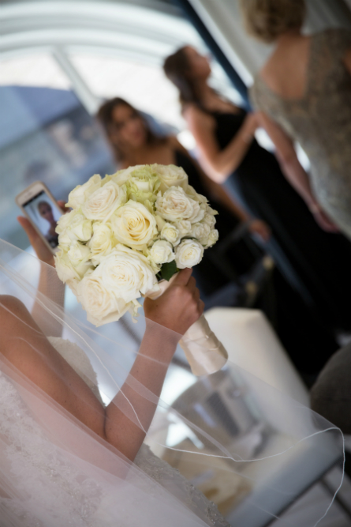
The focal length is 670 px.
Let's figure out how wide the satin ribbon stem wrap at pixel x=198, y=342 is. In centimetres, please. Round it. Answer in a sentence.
The physical width of the satin ribbon stem wrap at pixel x=198, y=342 comes out to 6 centimetres.
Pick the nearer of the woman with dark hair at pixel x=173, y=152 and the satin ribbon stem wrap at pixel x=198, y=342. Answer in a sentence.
Checking the woman with dark hair at pixel x=173, y=152 against the satin ribbon stem wrap at pixel x=198, y=342, the one with less depth is the satin ribbon stem wrap.
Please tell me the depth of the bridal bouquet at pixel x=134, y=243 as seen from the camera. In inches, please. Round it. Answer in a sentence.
Looking through the camera, the bridal bouquet at pixel x=134, y=243 is about 37 inches away.
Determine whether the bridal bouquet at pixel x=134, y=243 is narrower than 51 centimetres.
Yes.
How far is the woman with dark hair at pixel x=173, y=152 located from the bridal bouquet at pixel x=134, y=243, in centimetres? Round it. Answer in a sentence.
The 3D distance between the woman with dark hair at pixel x=173, y=152 and the bridal bouquet at pixel x=134, y=243 comes to 150 centimetres.
